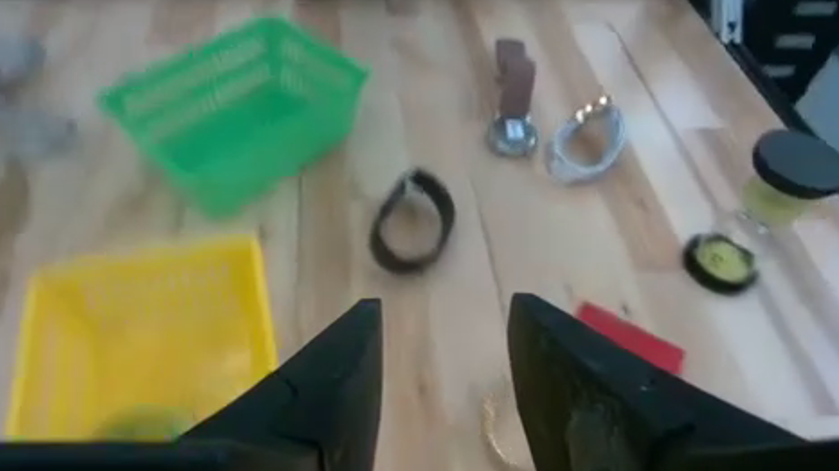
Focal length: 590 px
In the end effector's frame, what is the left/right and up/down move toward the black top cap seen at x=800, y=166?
right: 7.9 in, then down: 0.9 in
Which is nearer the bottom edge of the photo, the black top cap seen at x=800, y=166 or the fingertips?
the fingertips
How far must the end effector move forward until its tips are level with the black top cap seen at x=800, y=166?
7.9 in
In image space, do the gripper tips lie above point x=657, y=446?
yes
